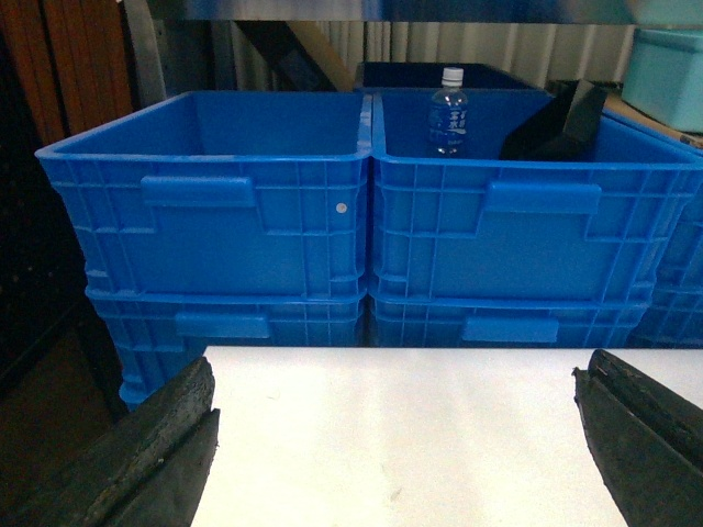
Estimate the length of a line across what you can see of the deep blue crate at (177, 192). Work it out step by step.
Real span: about 29.5 cm
Opposite edges: (59, 191), (366, 196)
Span in the image = sqrt((366 - 59)^2 + (196 - 191)^2) = 307 px
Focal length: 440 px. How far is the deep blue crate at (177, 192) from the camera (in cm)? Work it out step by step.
Depth = focal length * real span / span in the image = 440 * 29.5 / 307 = 42.3 cm
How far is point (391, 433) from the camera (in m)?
0.394
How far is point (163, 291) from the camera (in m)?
0.474
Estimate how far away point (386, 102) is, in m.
0.754
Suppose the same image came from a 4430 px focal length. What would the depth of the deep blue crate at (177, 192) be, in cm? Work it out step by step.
Depth = focal length * real span / span in the image = 4430 * 29.5 / 307 = 425.7 cm
